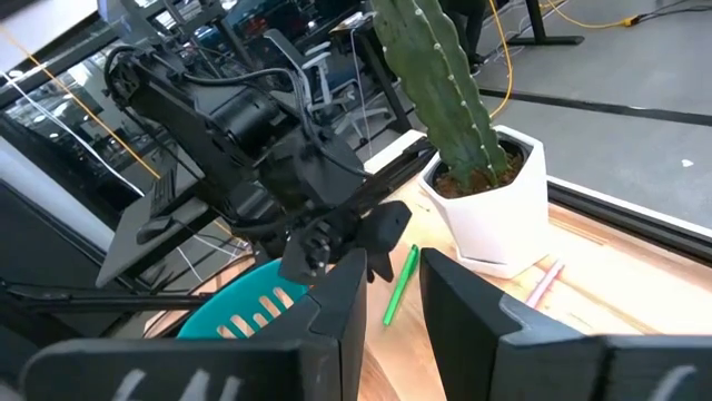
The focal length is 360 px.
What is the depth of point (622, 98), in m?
1.94
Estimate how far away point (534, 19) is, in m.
2.90
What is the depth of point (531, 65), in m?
2.77
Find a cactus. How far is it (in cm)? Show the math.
Position in the image: (439, 78)
Edges: (412, 101), (472, 77)
Apparent span = sqrt((472 - 412)^2 + (101 - 77)^2) = 65 px
Actual span: about 6.1 cm
Depth = focal length * actual span / apparent span = 360 * 6.1 / 65 = 33.8 cm
